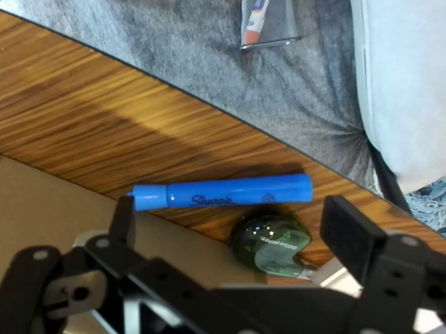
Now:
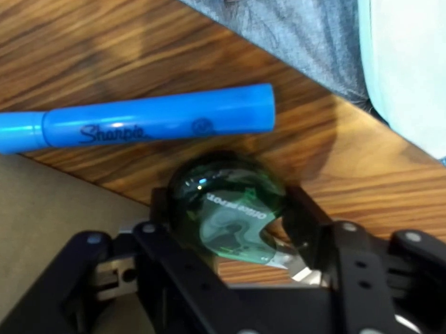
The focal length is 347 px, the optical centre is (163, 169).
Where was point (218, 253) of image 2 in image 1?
[266, 271]
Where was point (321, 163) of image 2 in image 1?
hidden
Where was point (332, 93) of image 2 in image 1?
[344, 178]
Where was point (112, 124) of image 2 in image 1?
[212, 195]
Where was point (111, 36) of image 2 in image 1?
[213, 145]
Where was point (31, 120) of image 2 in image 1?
[159, 191]
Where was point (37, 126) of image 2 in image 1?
[163, 195]
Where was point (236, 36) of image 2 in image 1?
[290, 147]
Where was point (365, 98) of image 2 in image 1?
[361, 129]
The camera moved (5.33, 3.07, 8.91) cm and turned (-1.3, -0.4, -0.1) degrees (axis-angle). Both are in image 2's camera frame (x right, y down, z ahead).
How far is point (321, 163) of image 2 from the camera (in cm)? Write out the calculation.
Same point in image 1: hidden, so can't triangulate
Depth ≈ 15.5 cm
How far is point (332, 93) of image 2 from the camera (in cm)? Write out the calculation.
Same point in image 1: (344, 178)
Lens distortion: small
Corrected for the turn = (344, 178) rotated by (1.3, 0.4, 0.1) degrees = (347, 170)
Shift in y = 170 − 93 = 77 px
Pixels from centre = 170 − 169 = 1 px
Depth = (focal length × move down − pixels from centre × move ahead) ÷ shift = (347 × 3.07 − 1 × 8.91) ÷ 77 = (1065.29 − 8.91) ÷ 77 = 1056.38 ÷ 77 = 13.7 cm
